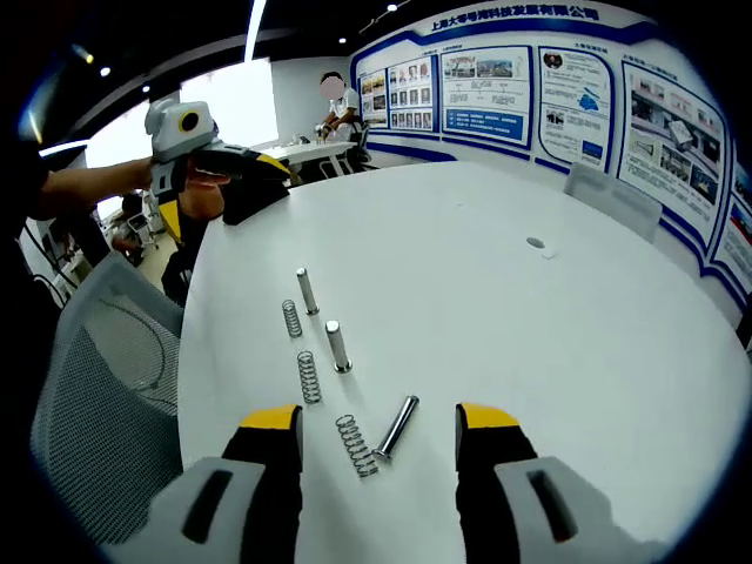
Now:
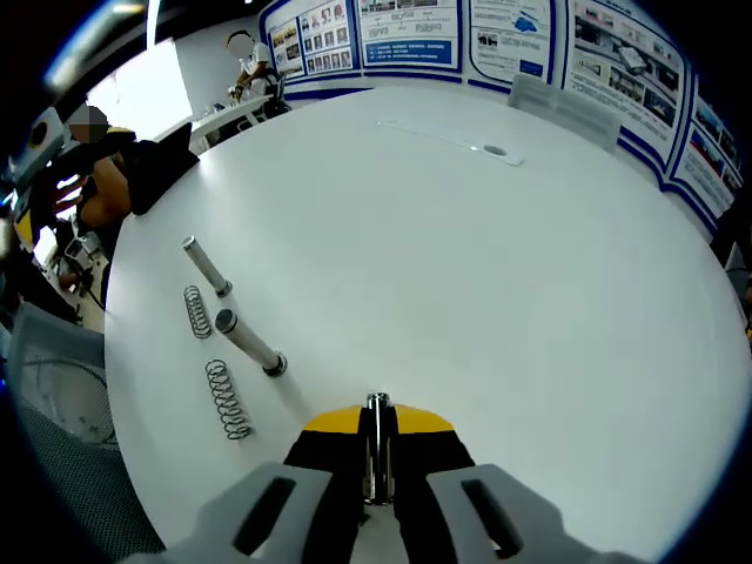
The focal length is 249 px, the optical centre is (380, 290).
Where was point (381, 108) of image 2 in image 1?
[453, 187]
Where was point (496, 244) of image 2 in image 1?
[512, 321]
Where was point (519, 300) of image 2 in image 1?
[517, 360]
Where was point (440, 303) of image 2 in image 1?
[462, 352]
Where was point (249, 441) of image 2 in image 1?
[318, 406]
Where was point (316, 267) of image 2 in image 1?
[386, 312]
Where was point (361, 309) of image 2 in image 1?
[411, 345]
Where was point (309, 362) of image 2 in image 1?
[370, 369]
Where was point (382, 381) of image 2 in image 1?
[414, 389]
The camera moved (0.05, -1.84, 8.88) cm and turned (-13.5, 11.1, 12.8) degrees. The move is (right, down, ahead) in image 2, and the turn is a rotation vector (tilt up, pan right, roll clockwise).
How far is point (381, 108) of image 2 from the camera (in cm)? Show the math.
In image 1: (453, 187)
Lens distortion: too large to triangulate
Depth by eye ≈ 50.3 cm
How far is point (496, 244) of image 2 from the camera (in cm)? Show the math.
In image 1: (512, 321)
Lens distortion: too large to triangulate
Depth by eye ≈ 18.9 cm
